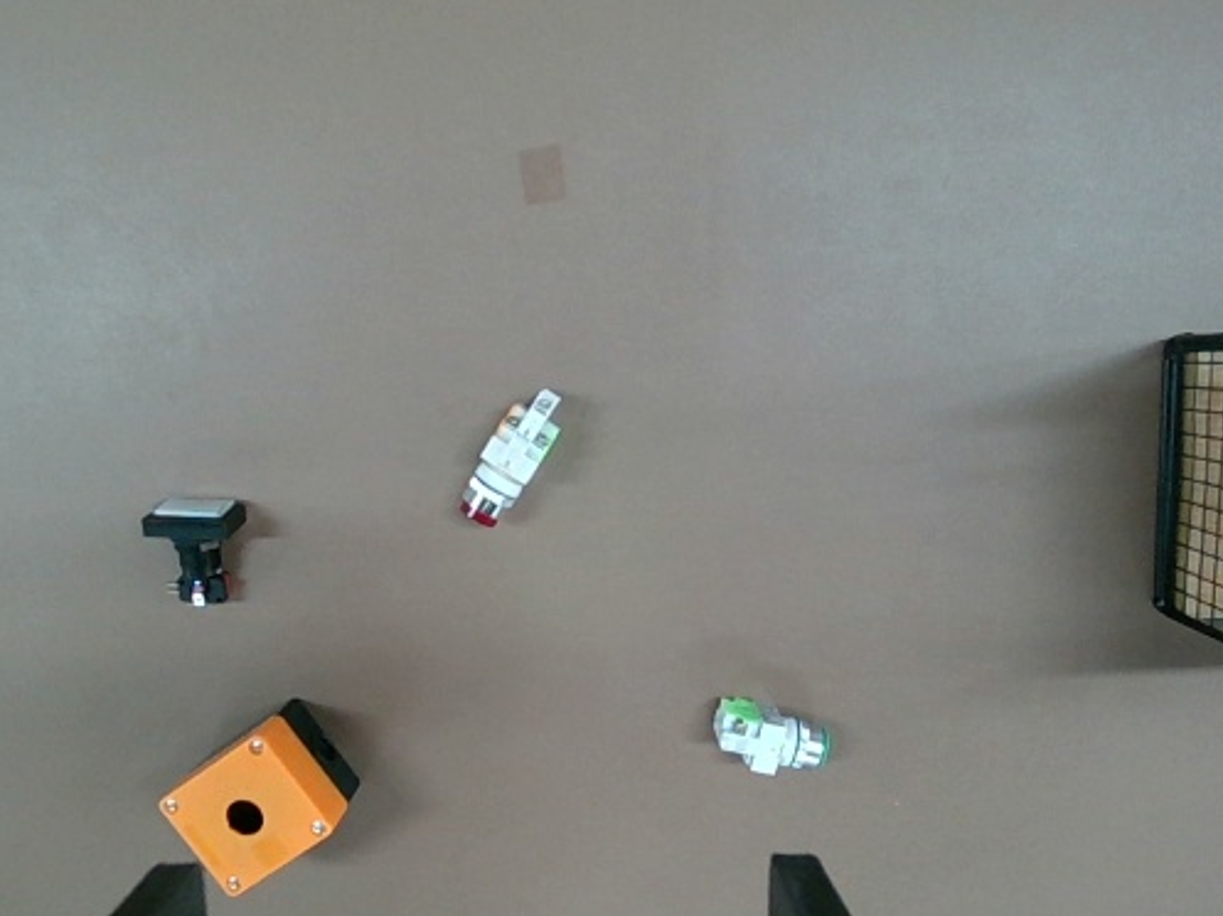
Edge to edge, the orange box spans 97mm.
